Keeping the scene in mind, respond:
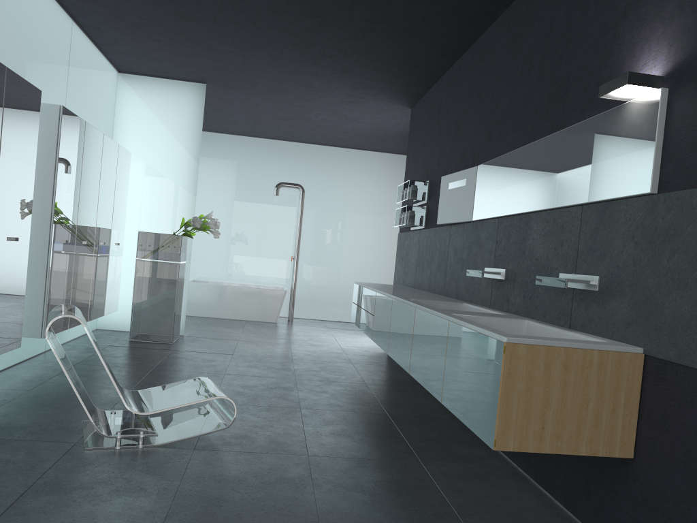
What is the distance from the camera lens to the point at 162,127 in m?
8.90

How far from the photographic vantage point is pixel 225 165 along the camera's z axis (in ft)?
41.9

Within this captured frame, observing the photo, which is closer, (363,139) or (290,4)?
(290,4)

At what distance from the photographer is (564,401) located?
2975mm

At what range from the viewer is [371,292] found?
6894mm

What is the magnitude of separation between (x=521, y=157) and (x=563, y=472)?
2375 mm

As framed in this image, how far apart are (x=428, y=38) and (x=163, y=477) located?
5.03m

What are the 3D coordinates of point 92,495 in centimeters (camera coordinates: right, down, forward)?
(-137, 118, 323)

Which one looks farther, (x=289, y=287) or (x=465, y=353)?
(x=289, y=287)

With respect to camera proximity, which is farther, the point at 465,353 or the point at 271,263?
the point at 271,263

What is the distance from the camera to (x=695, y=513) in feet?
8.48

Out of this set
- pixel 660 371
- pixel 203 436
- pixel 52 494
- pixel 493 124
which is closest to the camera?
pixel 660 371

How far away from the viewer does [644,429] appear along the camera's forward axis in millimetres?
2978

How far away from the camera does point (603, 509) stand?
3.27 meters

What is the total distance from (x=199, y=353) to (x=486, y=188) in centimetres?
427

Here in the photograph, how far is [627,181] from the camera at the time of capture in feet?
10.7

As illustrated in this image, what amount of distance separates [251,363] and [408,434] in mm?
2938

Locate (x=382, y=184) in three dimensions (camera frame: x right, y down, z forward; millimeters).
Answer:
(737, -1978, 13199)

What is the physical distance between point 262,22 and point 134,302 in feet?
13.3

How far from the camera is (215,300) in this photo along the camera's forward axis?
11700mm

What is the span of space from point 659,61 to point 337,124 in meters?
8.18

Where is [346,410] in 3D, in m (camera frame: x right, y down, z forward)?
(-0.02, 1.25, 5.53)

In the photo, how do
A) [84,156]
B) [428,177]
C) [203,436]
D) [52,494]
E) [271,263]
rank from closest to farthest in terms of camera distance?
[52,494], [203,436], [84,156], [428,177], [271,263]
